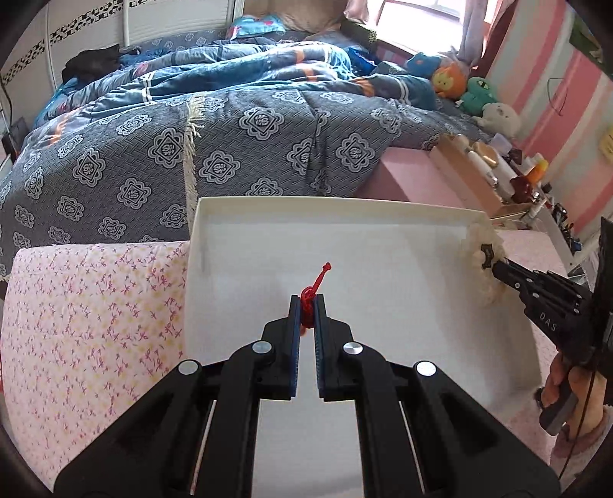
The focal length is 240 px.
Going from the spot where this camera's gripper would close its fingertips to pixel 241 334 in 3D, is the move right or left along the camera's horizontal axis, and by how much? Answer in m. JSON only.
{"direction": "left", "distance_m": 0.045}

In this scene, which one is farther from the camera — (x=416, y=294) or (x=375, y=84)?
(x=375, y=84)

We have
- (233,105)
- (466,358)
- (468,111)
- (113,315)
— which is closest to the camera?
(113,315)

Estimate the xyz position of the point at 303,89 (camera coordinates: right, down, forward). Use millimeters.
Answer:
(-8, -433, 559)

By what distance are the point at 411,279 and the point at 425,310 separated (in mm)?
33

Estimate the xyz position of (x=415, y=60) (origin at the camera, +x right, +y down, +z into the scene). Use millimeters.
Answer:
(582, -983, 875)

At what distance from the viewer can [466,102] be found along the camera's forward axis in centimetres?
71.6

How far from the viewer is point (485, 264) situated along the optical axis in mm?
199

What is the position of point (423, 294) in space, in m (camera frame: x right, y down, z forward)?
(0.109, 0.046, 0.198)

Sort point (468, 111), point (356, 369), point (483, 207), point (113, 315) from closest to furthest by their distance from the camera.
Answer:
point (356, 369) → point (113, 315) → point (483, 207) → point (468, 111)

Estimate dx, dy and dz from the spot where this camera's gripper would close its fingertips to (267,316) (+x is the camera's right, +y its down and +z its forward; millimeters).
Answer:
(-28, 17, 33)

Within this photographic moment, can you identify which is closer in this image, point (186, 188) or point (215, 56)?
point (186, 188)

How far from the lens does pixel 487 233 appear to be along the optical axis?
20.1 cm

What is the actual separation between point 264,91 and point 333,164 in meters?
0.23

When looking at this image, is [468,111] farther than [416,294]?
Yes

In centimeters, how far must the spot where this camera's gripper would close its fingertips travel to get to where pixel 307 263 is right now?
6.5

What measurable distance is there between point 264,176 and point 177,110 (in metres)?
0.23

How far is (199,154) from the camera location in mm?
369

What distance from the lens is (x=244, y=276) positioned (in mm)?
176

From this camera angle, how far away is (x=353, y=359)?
70mm

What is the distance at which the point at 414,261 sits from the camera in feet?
0.71

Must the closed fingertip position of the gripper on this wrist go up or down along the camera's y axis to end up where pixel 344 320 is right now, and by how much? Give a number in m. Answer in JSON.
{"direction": "down", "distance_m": 0.023}

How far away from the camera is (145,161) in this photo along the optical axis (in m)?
0.33

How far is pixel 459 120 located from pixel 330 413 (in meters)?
0.91

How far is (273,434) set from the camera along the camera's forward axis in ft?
0.39

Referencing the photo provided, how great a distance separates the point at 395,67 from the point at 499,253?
1.33 m

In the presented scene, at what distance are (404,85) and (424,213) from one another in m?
0.65
